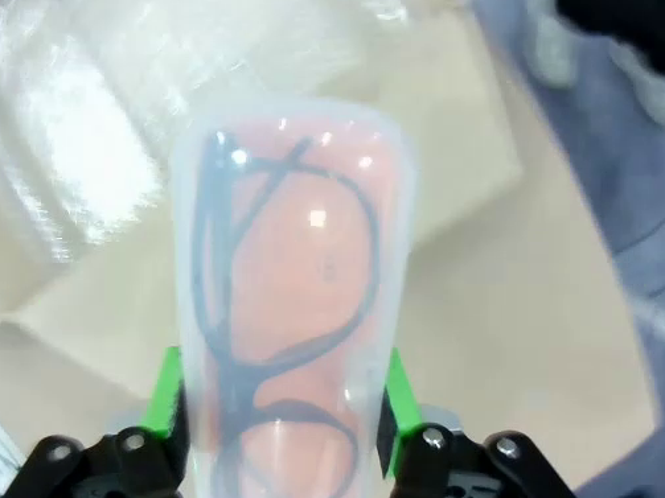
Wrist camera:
**Question:** Could you figure out which of the spot at x=176, y=369 and the spot at x=85, y=218 is farther away?
(a) the spot at x=176, y=369 (b) the spot at x=85, y=218
**Answer:** b

**Question:** Could you figure out which of the spot at x=300, y=404 and the spot at x=446, y=357 is farther away?
(a) the spot at x=446, y=357 (b) the spot at x=300, y=404
**Answer:** a

**Question:** Could you figure out which of the spot at x=69, y=381 and the spot at x=68, y=57 is farther away?
(a) the spot at x=68, y=57 (b) the spot at x=69, y=381
**Answer:** b

**Question:** Report the point-to-point distance between the spot at x=85, y=218 and the spot at x=176, y=369.
(a) 20.6 inches (b) 10.7 inches
**Answer:** b

**Question:** Guess how far the spot at x=549, y=212 is from the lens.
(a) 6.8 inches (b) 14.0 inches
**Answer:** b

**Question:** How long would a straight line from the spot at x=68, y=57 to the spot at x=549, y=212 be?
(a) 24.7 inches (b) 10.2 inches (c) 15.9 inches
**Answer:** c

**Question:** How far apart are the spot at x=446, y=357 and the spot at x=300, y=404 in real space, point to point?
(a) 6.0 inches (b) 11.0 inches
**Answer:** b

